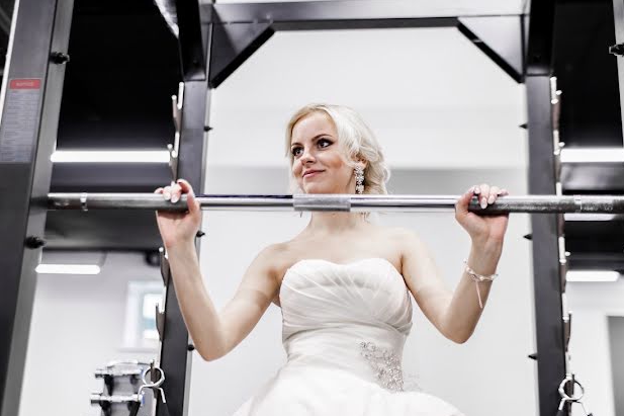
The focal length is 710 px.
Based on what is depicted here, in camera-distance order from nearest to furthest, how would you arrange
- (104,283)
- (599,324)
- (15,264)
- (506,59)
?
(15,264) < (506,59) < (599,324) < (104,283)

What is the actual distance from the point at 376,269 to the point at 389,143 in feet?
4.17

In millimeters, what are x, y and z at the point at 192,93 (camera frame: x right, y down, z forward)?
(-474, -454, 2835)

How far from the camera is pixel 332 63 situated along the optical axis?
3434 millimetres

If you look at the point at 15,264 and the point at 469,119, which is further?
the point at 469,119

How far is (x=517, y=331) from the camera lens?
3.02 m

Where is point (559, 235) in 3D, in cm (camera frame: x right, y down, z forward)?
(90, 10, 262)

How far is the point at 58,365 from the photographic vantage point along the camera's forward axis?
1112 centimetres

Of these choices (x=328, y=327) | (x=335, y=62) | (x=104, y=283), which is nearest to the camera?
(x=328, y=327)

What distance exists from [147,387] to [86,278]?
32.0ft

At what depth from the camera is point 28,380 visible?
1114 centimetres

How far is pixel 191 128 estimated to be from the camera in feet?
9.06

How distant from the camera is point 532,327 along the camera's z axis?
2.97 meters

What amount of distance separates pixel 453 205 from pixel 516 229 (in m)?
1.52

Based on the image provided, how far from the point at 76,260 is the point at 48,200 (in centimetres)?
1043

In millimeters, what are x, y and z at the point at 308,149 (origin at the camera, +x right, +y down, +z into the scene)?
(-10, -189, 2311)

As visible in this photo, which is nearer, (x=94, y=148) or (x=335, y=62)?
(x=335, y=62)

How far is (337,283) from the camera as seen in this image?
2.06 m

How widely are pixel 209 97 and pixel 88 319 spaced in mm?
9332

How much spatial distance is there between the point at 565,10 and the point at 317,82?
227 cm

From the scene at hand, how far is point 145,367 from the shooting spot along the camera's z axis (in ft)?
9.70

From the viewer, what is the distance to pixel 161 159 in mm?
7571
